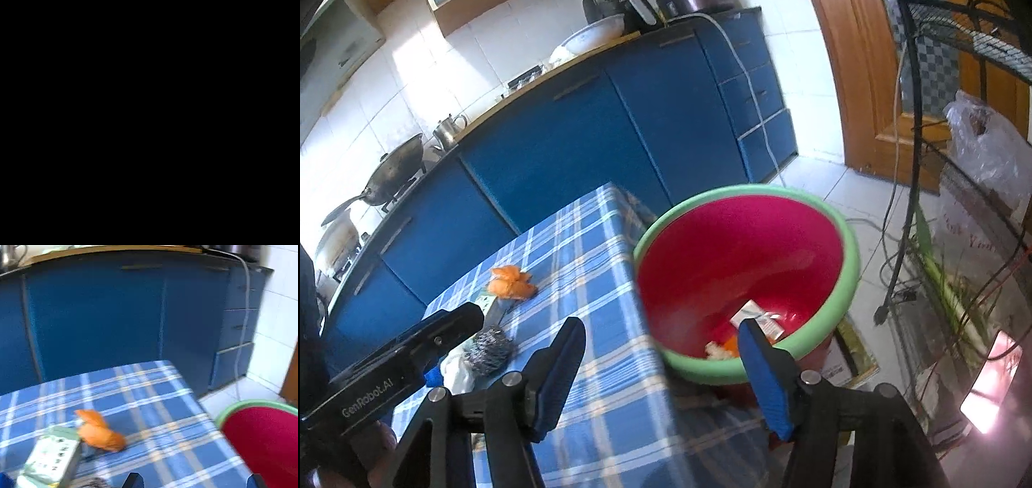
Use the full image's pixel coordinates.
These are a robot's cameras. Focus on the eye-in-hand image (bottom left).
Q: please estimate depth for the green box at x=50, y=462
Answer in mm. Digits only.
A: 215
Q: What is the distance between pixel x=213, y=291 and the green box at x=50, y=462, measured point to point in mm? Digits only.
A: 927
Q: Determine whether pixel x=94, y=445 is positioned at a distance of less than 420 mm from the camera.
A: Yes.
